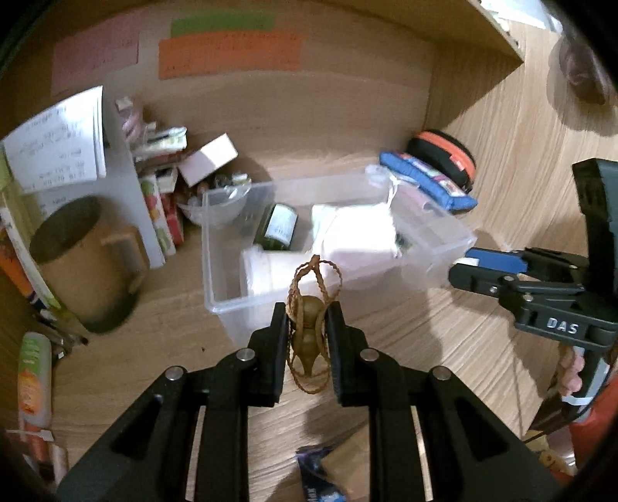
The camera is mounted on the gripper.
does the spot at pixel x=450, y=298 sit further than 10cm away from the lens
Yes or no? Yes
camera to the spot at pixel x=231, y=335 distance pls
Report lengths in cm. 16.2cm
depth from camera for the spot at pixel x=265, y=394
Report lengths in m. 0.062m
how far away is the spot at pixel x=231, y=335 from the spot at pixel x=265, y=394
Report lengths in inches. 4.4in
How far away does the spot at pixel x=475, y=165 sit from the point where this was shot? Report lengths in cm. 35.1cm
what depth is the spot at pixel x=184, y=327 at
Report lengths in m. 0.193m
